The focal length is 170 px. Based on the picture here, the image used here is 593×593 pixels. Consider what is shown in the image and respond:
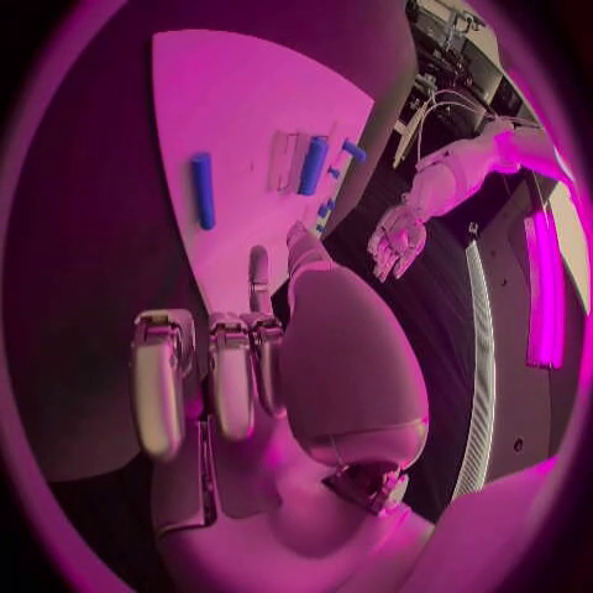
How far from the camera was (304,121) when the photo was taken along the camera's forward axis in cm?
15.0

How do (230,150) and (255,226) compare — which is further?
(255,226)

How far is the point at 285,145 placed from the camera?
6.02 inches

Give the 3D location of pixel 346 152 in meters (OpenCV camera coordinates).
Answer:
(0.109, -0.230, 0.274)

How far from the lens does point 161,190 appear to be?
89mm

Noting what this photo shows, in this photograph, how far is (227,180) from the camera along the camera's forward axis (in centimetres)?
12.9

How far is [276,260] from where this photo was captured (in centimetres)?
31.8

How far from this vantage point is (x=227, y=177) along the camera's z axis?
126 millimetres

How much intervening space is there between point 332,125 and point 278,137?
115 millimetres

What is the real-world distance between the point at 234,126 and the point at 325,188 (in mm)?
238

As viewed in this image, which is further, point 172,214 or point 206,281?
point 206,281

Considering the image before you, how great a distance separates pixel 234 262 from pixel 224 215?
0.216 ft

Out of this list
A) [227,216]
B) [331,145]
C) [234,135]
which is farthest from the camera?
[331,145]

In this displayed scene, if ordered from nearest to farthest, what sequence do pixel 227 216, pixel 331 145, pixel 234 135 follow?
pixel 234 135 → pixel 227 216 → pixel 331 145

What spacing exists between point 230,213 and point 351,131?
0.861ft

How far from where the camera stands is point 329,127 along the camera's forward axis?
0.189 metres

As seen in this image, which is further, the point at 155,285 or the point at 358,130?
the point at 358,130

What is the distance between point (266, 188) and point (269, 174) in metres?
0.014

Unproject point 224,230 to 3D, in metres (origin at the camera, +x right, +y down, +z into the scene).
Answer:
(-0.072, -0.056, 0.162)

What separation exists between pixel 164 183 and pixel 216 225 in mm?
65

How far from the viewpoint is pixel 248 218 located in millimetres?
183

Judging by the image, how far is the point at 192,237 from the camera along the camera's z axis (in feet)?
0.432

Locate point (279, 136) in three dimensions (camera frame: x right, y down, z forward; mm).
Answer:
(-13, -131, 140)
